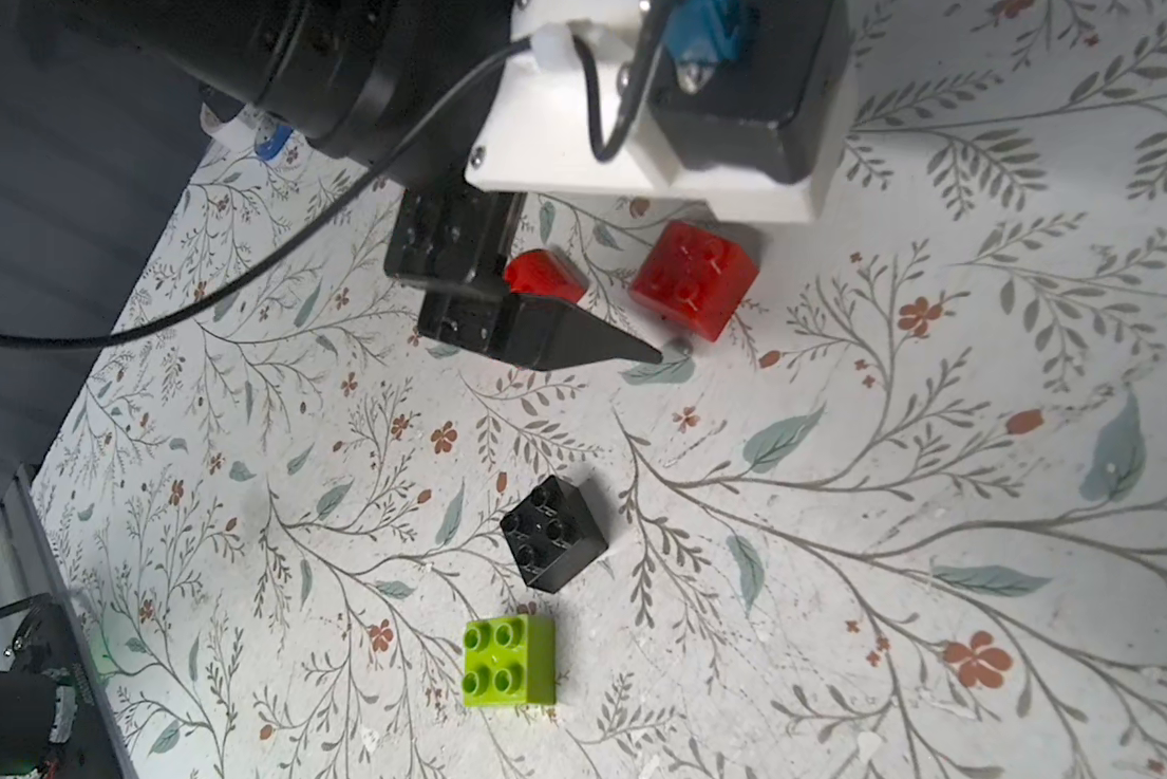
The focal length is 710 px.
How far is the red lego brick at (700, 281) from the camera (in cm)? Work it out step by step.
Actual size ≈ 4.1 cm
Edges: (651, 253), (739, 303)
Size in pixels = sqrt((739 - 651)^2 + (303 - 253)^2) = 101 px
Depth = focal length * actual size / size in pixels = 710 * 4.1 / 101 = 28.8 cm
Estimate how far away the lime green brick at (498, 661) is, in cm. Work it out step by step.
Actual size ≈ 3.6 cm
Edges: (465, 661), (553, 661)
Size in pixels = 553 - 465 = 88 px
Depth = focal length * actual size / size in pixels = 710 * 3.6 / 88 = 29.0 cm
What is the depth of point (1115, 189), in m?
0.220
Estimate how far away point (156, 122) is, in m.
0.638
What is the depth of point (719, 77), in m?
0.157
